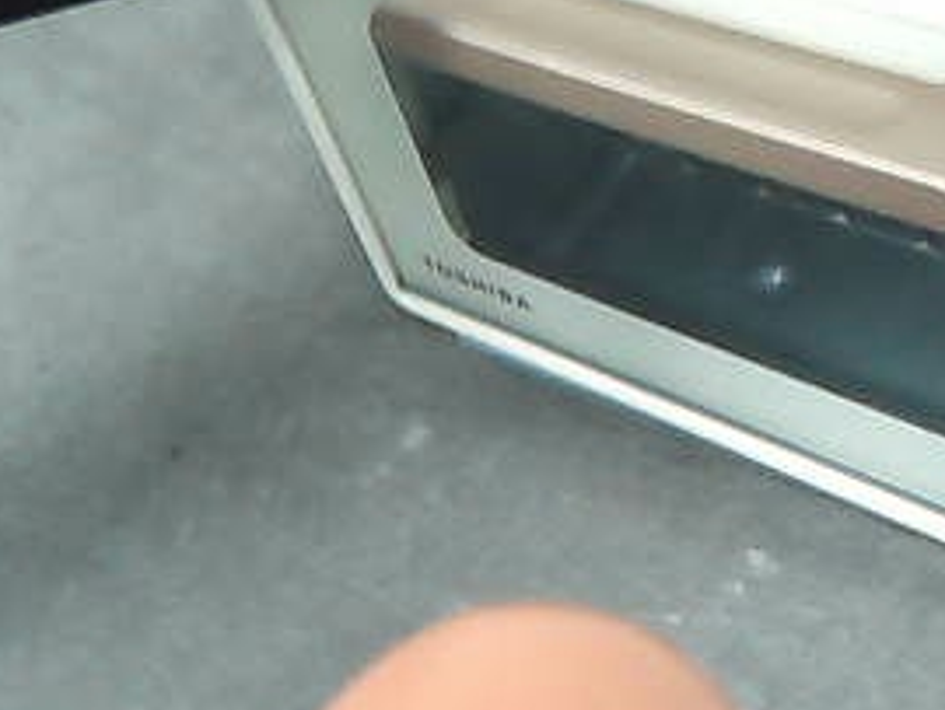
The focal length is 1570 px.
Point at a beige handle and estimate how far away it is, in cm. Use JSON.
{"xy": [880, 141], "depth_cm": 28.0}
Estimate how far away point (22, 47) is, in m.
0.68
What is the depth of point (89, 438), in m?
0.55
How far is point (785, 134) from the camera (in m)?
0.29
